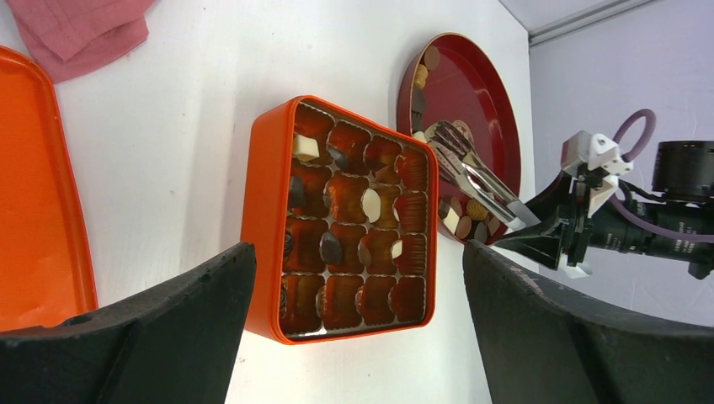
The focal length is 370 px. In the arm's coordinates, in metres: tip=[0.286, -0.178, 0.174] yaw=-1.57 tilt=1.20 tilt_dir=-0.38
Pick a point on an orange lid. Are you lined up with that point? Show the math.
Orange lid: pixel (48, 295)
Going straight down, the gripper lands at: (204, 256)
Offset right in the image ≈ -0.086 m
Offset up in the image ≈ -0.022 m
Image right, in the arm's axes = (cos(yaw), sin(yaw)) = (cos(-1.57), sin(-1.57)) = (0.001, -1.000)
Image up, in the arm's axes = (-sin(yaw), cos(yaw)) = (1.000, 0.001)
Move = offset right * image right + offset up * image up = -0.086 * (0.001, -1.000) + (-0.022) * (1.000, 0.001) = (-0.022, 0.086) m
New position = tip + move = (0.286, -0.178) + (-0.022, 0.086) = (0.264, -0.092) m
Length of the move = sqrt((-0.022)^2 + 0.086^2) = 0.089 m
Lined up (within 0.02 m)? 0.089 >= 0.02, so no
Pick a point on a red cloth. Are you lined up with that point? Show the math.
Red cloth: pixel (77, 33)
Going straight down, the gripper lands at: (204, 256)
Offset right in the image ≈ -0.089 m
Offset up in the image ≈ 0.130 m
Image right, in the arm's axes = (cos(yaw), sin(yaw)) = (cos(-1.57), sin(-1.57)) = (0.001, -1.000)
Image up, in the arm's axes = (-sin(yaw), cos(yaw)) = (1.000, 0.001)
Move = offset right * image right + offset up * image up = -0.089 * (0.001, -1.000) + 0.130 * (1.000, 0.001) = (0.130, 0.089) m
New position = tip + move = (0.286, -0.178) + (0.130, 0.089) = (0.416, -0.089) m
Length of the move = sqrt(0.130^2 + 0.089^2) = 0.158 m
Lined up (within 0.02 m)? 0.158 >= 0.02, so no
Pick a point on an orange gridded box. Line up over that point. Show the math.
Orange gridded box: pixel (360, 295)
Going straight down, the gripper lands at: (204, 256)
Offset right in the image ≈ 0.121 m
Offset up in the image ≈ -0.033 m
Image right, in the arm's axes = (cos(yaw), sin(yaw)) = (cos(-1.57), sin(-1.57)) = (0.001, -1.000)
Image up, in the arm's axes = (-sin(yaw), cos(yaw)) = (1.000, 0.001)
Move = offset right * image right + offset up * image up = 0.121 * (0.001, -1.000) + (-0.033) * (1.000, 0.001) = (-0.033, -0.121) m
New position = tip + move = (0.286, -0.178) + (-0.033, -0.121) = (0.253, -0.299) m
Length of the move = sqrt((-0.033)^2 + (-0.121)^2) = 0.125 m
Already lined up (within 0.02 m)? 0.125 >= 0.02, so no
